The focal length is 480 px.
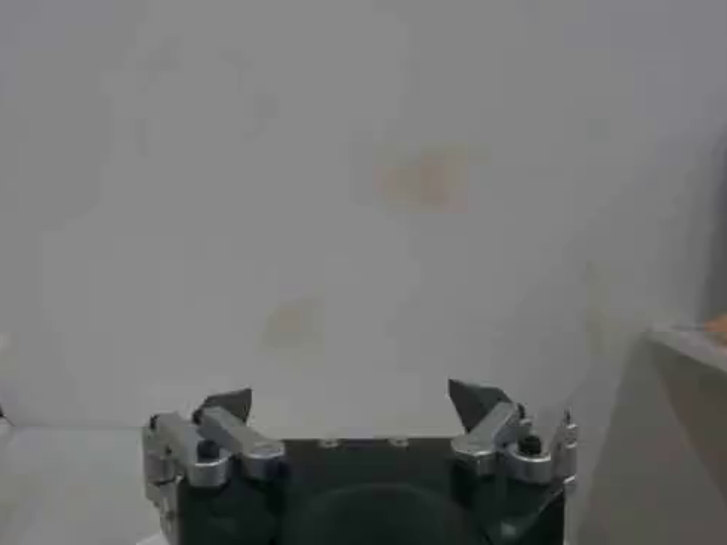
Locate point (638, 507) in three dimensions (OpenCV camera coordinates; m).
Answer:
(0.373, 0.319, 0.673)

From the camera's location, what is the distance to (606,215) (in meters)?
0.610

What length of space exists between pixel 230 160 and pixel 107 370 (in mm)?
300

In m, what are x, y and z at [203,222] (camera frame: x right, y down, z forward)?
(-0.190, -0.058, 0.559)

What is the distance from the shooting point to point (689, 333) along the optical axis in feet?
1.984

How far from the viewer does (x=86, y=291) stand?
0.557 metres

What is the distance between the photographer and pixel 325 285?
1.915ft

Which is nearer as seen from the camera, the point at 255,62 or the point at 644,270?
the point at 255,62

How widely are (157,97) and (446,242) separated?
1.232 feet

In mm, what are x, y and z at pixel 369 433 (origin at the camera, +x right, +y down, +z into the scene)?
(6, 205, 617)

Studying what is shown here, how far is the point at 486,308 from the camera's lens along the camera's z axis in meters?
0.609

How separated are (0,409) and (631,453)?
32.05 inches

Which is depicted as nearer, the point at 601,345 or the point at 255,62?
the point at 255,62

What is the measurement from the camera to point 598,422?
64.9 centimetres

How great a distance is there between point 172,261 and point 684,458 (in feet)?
2.355

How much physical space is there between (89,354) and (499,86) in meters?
0.587

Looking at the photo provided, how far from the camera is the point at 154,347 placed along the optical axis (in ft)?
1.882

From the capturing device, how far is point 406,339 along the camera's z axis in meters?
0.604

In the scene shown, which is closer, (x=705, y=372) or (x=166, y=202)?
(x=166, y=202)

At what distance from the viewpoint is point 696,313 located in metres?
0.640

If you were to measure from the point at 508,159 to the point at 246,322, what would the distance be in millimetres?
369
